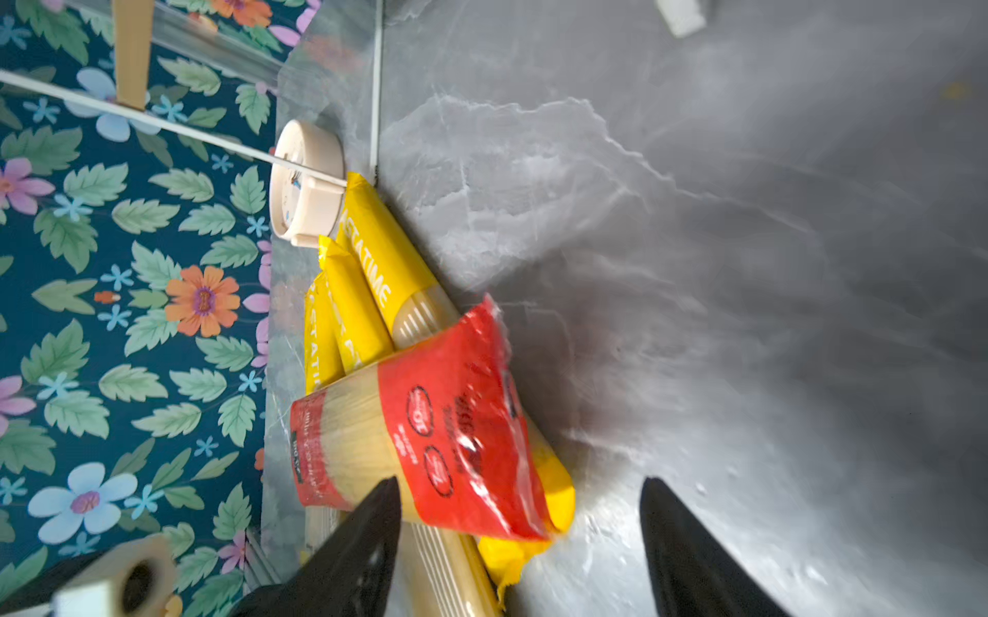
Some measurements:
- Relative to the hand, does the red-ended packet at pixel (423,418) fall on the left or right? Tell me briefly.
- I'd say left.
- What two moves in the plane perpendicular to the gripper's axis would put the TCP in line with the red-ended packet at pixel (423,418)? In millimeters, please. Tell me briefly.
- It's 38 millimeters to the left and 23 millimeters down.
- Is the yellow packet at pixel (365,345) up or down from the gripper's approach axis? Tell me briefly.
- The gripper should go down.
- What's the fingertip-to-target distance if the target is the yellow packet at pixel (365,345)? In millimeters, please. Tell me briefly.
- 172 millimeters in a straight line.
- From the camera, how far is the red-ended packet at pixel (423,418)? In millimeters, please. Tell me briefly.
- Roughly 148 millimeters from the viewpoint.
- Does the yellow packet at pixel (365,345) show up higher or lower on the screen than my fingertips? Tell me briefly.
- In the camera image, the yellow packet at pixel (365,345) appears higher than the fingertips.
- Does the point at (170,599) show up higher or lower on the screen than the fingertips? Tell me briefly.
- In the shot, the point at (170,599) appears lower than the fingertips.
